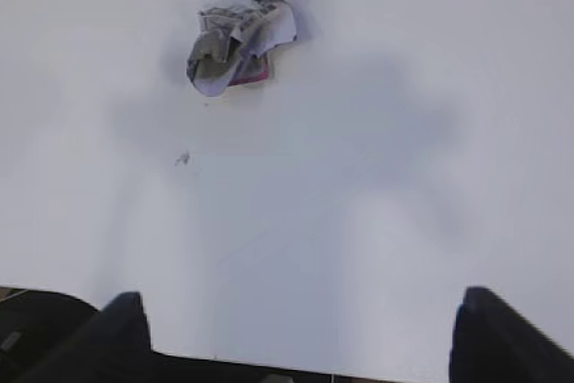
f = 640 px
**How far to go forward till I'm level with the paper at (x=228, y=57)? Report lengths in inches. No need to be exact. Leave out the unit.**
8

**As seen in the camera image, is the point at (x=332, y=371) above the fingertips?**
no

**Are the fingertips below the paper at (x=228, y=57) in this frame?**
yes

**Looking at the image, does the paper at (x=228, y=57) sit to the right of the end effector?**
no

